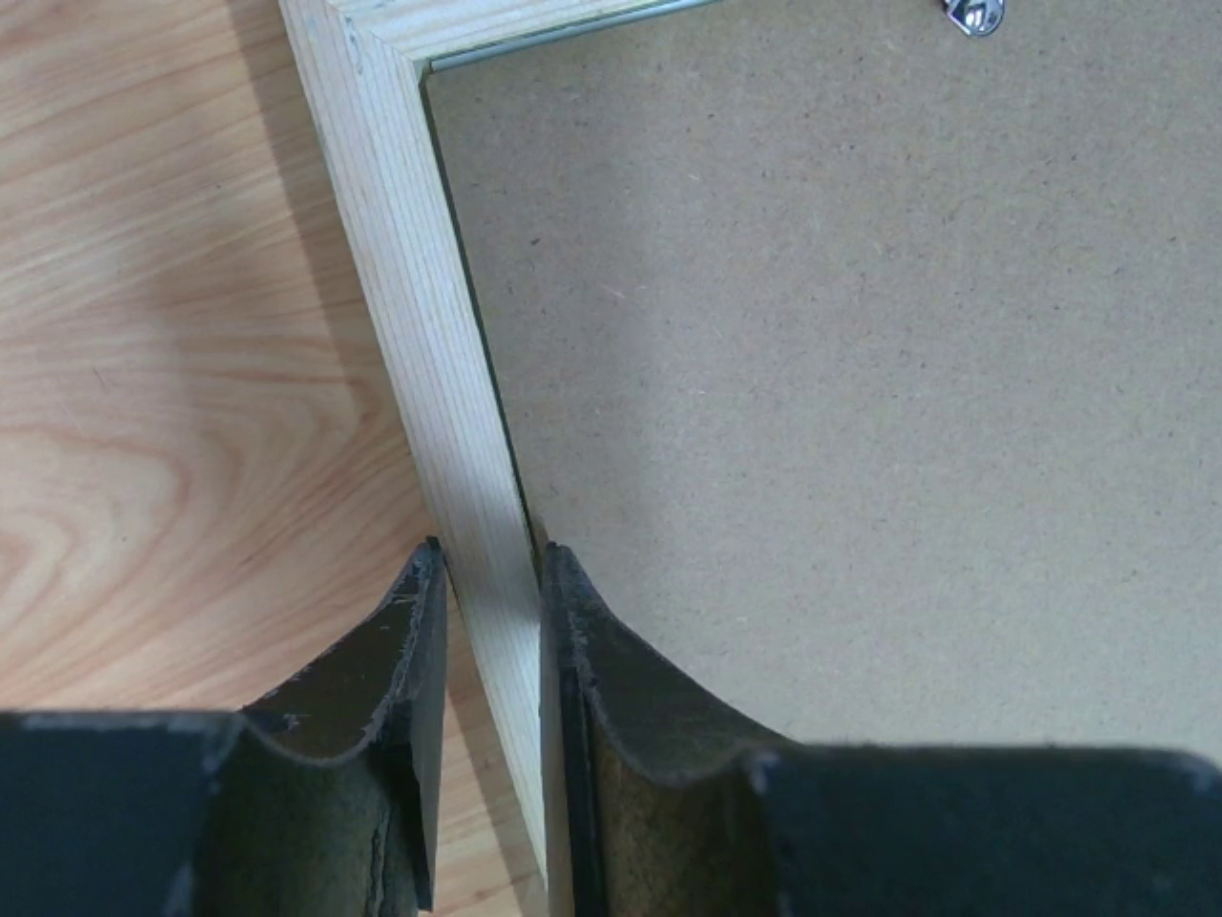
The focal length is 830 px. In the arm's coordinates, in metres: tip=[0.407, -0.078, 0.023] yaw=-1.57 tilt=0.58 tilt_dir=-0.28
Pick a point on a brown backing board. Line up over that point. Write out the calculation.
Brown backing board: at (879, 256)
Where the gripper would land: (492, 556)
Offset right in the picture: about 0.068 m
Offset up in the picture: about 0.054 m
Picture right, in the arm's axes = (cos(yaw), sin(yaw)) = (cos(-1.57), sin(-1.57)) = (0.001, -1.000)
Picture up, in the arm's axes = (-sin(yaw), cos(yaw)) = (1.000, 0.001)
Move = offset right * picture right + offset up * picture up = 0.068 * (0.001, -1.000) + 0.054 * (1.000, 0.001) = (0.054, -0.068) m
New position = tip + move = (0.407, -0.078) + (0.054, -0.068) = (0.461, -0.146) m
Length of the move = sqrt(0.054^2 + (-0.068)^2) = 0.087 m
Lined up to begin with (within 0.02 m)? 0.087 >= 0.02, so no
